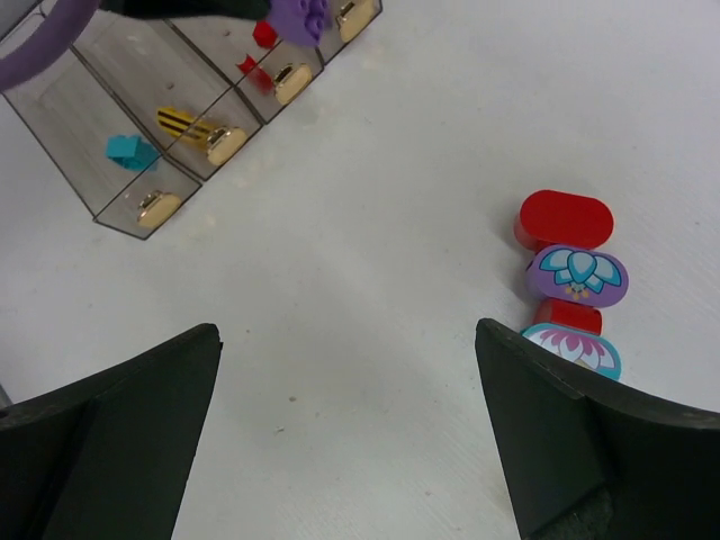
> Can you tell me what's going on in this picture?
Two dark gripper fingers reach over a pale surface with a row of colourful blocks on the right and clear bins holding small pieces at the upper left.
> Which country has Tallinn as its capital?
Tallinn is the capital of Estonia.
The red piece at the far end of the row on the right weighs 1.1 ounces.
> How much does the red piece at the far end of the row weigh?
1.1 ounces
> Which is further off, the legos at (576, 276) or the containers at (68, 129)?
The containers sits farther back.
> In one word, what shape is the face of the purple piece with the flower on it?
Oval
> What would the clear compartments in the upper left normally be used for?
Storing and sorting small items
